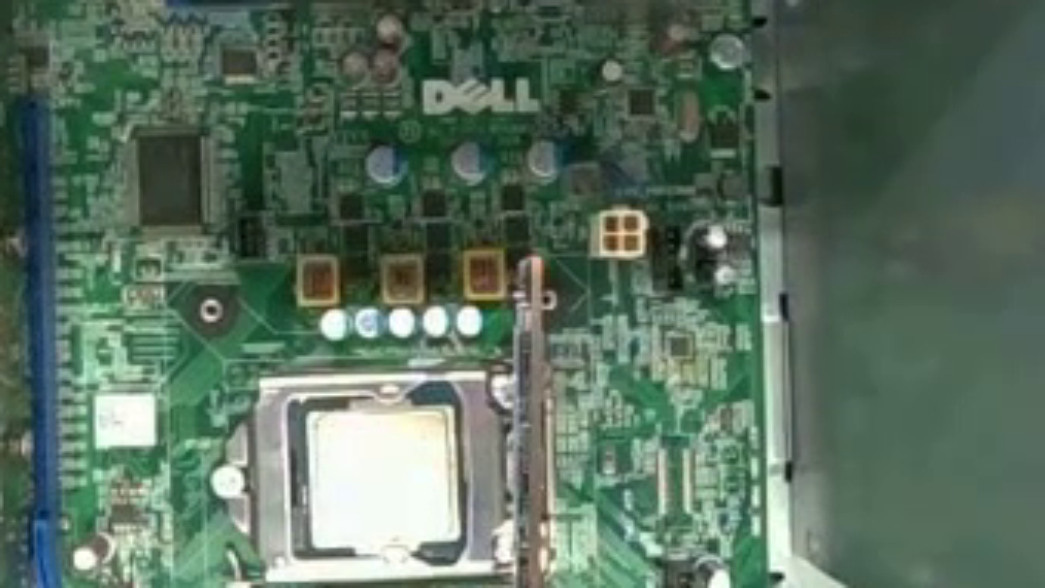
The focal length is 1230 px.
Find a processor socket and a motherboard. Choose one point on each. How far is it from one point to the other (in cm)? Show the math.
Processor socket: at (372, 468), depth ≈ 27.0 cm
Motherboard: at (91, 292), depth ≈ 27.2 cm
Difference across the image ≈ 7.4 cm
Depth difference = 27.2 − 27.0 = 0.2 cm
Straight-line distance = √(difference across the image² + depth difference²) = √(7.4² + 0.2²) = 7.4 cm
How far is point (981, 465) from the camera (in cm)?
19.9
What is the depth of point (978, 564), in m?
0.201
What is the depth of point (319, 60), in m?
0.276
